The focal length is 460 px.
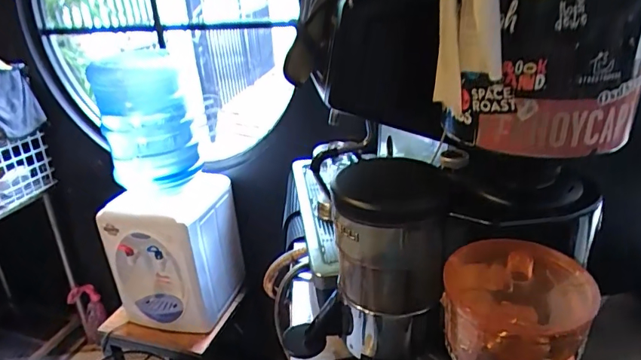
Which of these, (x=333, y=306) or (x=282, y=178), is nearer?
(x=333, y=306)

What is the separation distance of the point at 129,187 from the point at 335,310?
3.123 feet

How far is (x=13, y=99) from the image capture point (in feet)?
4.82

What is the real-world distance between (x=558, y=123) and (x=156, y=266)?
1275 mm

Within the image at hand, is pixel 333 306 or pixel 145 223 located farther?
pixel 145 223

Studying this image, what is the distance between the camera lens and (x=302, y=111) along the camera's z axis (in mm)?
1172

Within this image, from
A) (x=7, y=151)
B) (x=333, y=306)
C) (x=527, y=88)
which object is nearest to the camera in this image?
(x=527, y=88)

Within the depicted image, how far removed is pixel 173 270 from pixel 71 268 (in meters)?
0.74

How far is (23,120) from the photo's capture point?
59.90 inches

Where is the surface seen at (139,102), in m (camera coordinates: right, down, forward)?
(-0.461, -0.198, 1.181)

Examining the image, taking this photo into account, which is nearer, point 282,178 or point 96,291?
point 282,178

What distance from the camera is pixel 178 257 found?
1325 mm

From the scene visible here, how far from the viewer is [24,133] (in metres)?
1.54

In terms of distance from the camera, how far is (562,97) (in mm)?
372

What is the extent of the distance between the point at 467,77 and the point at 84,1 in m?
1.40

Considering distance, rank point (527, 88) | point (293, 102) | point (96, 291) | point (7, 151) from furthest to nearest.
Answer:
point (96, 291) > point (7, 151) > point (293, 102) > point (527, 88)

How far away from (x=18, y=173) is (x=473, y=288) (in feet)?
5.39

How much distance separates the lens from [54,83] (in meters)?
1.52

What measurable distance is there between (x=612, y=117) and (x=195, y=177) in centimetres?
120.0

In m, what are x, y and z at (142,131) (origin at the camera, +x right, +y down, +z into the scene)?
(-0.434, -0.119, 1.136)

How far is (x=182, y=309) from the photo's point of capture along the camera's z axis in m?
1.46

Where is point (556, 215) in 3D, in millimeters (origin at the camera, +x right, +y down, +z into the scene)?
(222, 34, 437)

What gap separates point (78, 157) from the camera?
1618 mm
